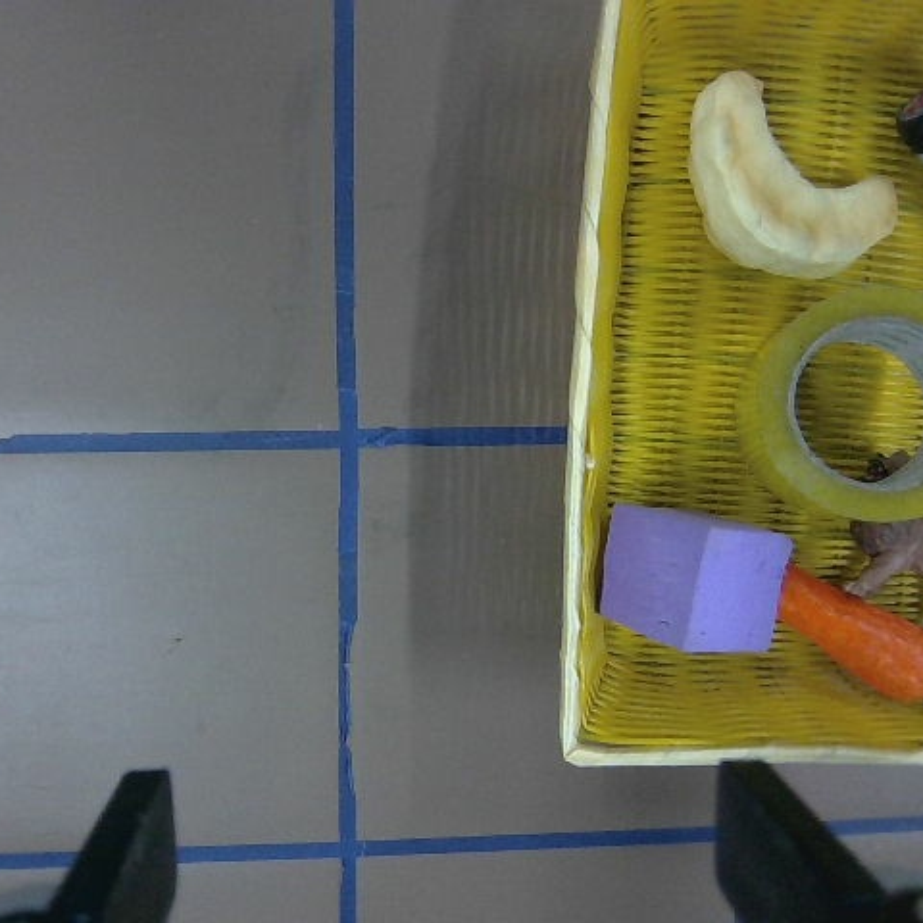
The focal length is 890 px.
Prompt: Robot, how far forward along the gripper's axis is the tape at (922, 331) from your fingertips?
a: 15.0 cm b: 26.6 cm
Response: b

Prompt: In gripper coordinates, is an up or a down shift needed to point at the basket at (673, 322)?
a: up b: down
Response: a

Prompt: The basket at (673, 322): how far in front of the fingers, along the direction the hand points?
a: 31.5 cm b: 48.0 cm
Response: a

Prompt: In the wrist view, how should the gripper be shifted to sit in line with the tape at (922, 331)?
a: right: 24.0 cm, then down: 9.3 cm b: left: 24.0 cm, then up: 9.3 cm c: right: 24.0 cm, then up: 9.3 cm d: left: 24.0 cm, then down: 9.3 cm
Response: c

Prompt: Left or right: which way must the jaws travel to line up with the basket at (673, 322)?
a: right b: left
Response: a

